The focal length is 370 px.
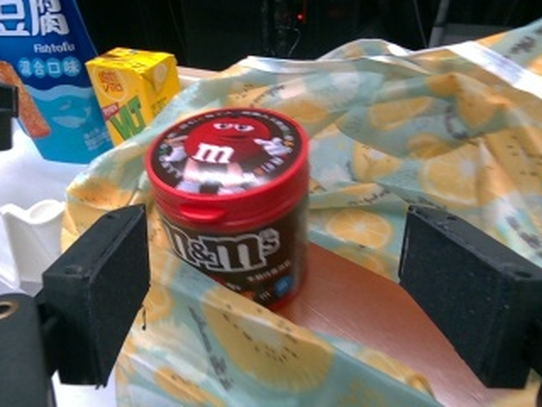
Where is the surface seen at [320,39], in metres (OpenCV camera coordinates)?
(0.239, -0.797, 1.813)

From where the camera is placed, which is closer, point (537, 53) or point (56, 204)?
point (537, 53)

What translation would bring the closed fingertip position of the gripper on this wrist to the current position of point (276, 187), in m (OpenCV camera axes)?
(0.002, -0.012, 0.012)

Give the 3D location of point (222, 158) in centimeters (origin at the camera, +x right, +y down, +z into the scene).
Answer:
(-1.8, -1.6, 13.2)

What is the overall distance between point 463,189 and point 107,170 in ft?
0.668

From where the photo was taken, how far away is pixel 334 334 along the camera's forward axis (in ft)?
0.522

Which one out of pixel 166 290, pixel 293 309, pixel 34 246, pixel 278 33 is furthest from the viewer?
pixel 278 33

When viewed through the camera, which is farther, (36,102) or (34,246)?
(36,102)

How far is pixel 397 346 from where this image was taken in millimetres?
156

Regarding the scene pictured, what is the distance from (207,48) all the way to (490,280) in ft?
5.345

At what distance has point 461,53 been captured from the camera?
0.537 feet

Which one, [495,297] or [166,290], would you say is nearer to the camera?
[495,297]

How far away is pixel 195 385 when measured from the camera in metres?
0.125

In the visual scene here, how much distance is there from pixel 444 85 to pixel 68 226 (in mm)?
197

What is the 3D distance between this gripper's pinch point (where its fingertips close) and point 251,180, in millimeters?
20

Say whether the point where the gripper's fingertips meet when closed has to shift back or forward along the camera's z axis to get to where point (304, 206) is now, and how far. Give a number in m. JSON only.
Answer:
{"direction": "forward", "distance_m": 0.032}

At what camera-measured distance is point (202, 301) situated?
0.132 meters

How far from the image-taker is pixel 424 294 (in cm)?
9.4

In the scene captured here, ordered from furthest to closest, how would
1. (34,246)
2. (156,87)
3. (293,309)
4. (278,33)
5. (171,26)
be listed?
(278,33), (171,26), (156,87), (34,246), (293,309)

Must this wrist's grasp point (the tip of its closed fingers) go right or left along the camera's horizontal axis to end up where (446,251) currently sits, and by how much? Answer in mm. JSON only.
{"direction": "right", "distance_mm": 39}

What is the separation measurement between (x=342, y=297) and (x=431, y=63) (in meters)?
0.120

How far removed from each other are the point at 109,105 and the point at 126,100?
0.024 metres

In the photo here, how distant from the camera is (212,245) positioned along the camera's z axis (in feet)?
0.436

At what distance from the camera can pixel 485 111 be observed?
170 mm

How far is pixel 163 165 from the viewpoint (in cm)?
13.5

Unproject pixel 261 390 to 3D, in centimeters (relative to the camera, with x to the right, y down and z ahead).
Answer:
(-0.3, 6.4, 12.6)

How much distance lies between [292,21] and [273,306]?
6.503ft
